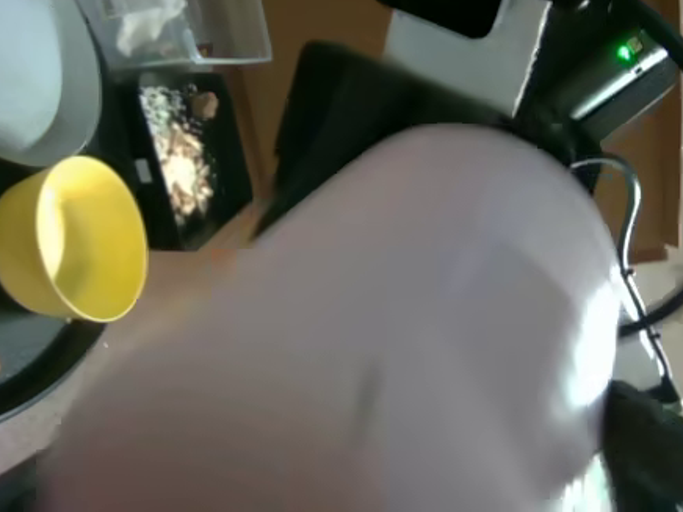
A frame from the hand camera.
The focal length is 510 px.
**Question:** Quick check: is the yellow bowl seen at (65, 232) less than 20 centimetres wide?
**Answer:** Yes

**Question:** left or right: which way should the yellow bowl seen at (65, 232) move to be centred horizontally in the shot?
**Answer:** Right

